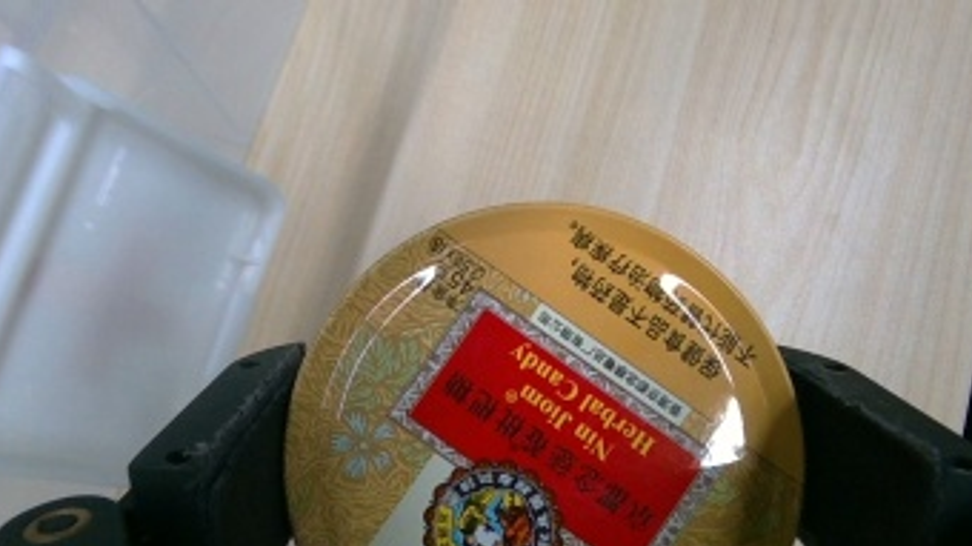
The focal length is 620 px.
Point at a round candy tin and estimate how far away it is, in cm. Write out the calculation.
Location: (547, 433)
Edge pixels: (289, 448), (798, 442)
Size in pixels = sqrt((798 - 289)^2 + (448 - 442)^2) = 509 px
Physical size ≈ 6.6 cm
Depth = focal length * physical size / size in pixels = 620 * 6.6 / 509 = 8.0 cm
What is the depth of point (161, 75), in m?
0.200
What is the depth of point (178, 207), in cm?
12.4
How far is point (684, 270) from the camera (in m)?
0.080
